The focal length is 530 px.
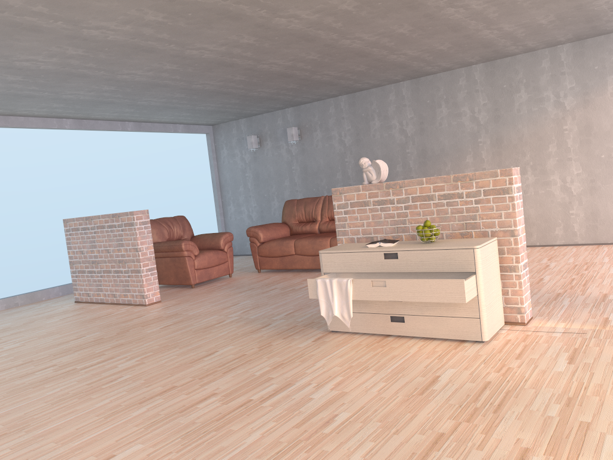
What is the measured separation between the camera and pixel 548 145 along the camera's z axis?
6.69 meters

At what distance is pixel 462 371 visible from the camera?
9.38 feet

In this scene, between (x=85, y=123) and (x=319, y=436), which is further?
(x=85, y=123)

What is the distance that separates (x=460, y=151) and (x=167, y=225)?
4.16 m

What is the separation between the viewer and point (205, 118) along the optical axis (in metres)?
8.96

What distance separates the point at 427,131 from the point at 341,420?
19.1 ft

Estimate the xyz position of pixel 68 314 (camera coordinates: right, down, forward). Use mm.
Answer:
(-2658, 940, 5930)

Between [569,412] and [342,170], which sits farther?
[342,170]

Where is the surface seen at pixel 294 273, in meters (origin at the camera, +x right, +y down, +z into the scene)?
(-0.15, 0.57, 7.01)

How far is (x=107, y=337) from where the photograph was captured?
4.59 m

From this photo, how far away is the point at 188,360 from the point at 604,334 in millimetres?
2648

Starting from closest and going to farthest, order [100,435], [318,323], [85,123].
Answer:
[100,435], [318,323], [85,123]

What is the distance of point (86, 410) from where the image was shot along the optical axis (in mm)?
2921

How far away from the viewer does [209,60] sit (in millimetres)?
5345

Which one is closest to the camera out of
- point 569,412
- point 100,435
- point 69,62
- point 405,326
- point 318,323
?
point 569,412

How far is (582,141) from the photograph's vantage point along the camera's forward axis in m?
6.47

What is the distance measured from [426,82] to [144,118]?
4.33 m

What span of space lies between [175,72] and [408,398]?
14.4 ft

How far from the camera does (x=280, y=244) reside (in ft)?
23.3

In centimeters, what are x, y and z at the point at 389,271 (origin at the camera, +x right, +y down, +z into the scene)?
(56, 28, 358)

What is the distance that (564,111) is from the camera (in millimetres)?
6533

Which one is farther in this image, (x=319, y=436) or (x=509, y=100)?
(x=509, y=100)

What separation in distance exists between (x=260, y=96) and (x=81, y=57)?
3.12m
